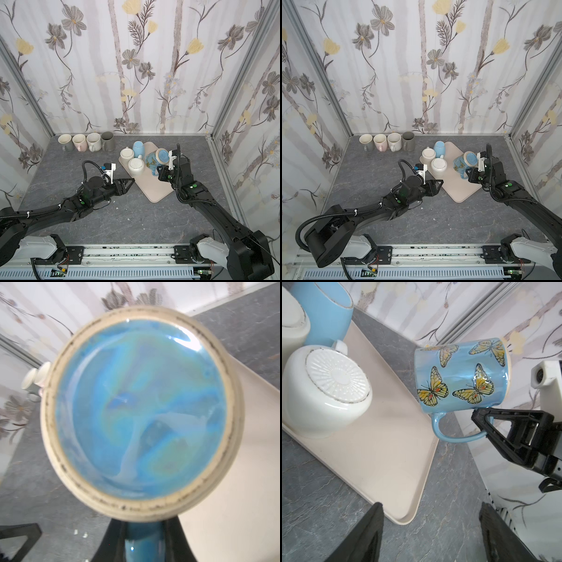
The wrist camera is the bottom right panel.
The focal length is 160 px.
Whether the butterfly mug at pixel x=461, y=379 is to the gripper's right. Yes
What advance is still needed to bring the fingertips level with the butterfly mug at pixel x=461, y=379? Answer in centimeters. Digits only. 12.2
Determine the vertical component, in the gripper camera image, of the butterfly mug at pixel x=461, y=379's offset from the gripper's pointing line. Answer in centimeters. up by 4.6
